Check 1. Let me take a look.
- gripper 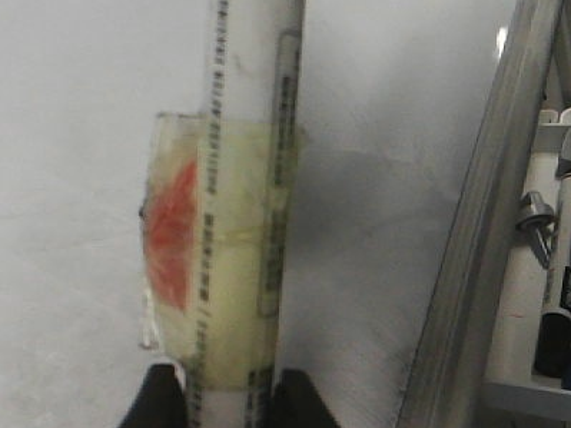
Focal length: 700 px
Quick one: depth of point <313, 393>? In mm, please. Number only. 105
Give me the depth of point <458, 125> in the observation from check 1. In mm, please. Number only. 274
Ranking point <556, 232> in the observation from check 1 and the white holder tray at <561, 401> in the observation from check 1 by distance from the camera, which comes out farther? point <556, 232> in the observation from check 1
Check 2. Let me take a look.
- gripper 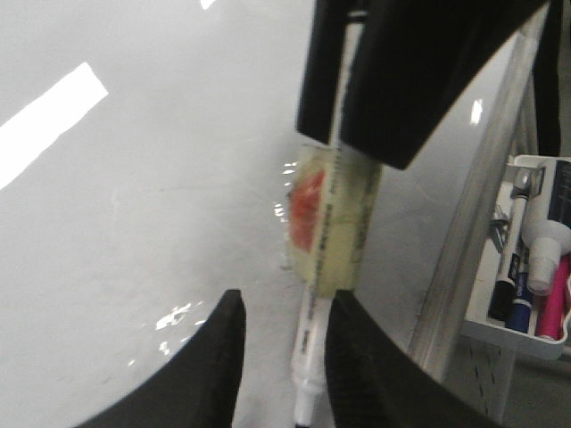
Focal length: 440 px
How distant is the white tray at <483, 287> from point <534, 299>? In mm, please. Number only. 43
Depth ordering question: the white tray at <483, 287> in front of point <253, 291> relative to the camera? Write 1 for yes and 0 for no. 0
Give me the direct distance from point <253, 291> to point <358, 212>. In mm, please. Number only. 82
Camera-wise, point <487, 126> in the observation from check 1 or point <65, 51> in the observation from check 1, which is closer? point <65, 51> in the observation from check 1
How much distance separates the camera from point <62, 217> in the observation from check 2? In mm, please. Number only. 172
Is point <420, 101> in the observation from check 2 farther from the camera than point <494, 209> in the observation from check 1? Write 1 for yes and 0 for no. 0
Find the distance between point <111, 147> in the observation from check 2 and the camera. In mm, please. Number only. 192
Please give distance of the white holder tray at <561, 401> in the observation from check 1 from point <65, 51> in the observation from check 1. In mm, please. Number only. 278
